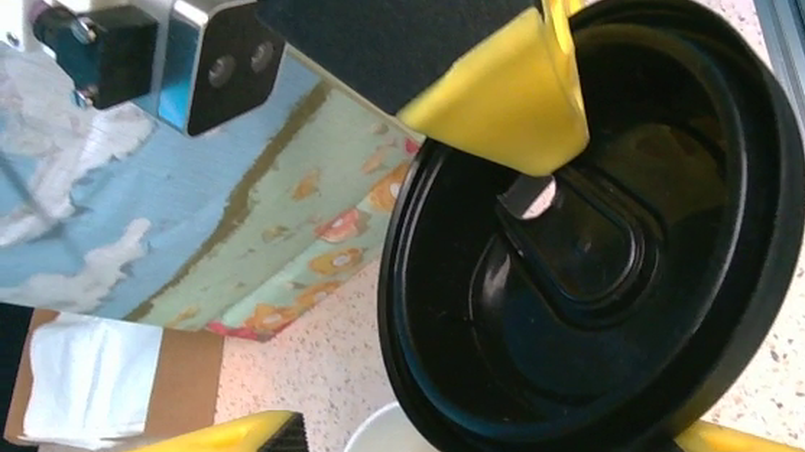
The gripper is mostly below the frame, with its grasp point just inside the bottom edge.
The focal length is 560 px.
Vertically, in the tool's frame, how far is it from the tool tip's line to the silver metal block at 217,64? Roughly is fine.
=> up: 5 cm
Which side of the fingers is the silver metal block at 217,64 on, and how far over? Roughly is fine.
=> left: 7 cm
How much more forward travel do the fingers need to be level with the silver metal block at 217,64? Roughly is fine.
=> 9 cm
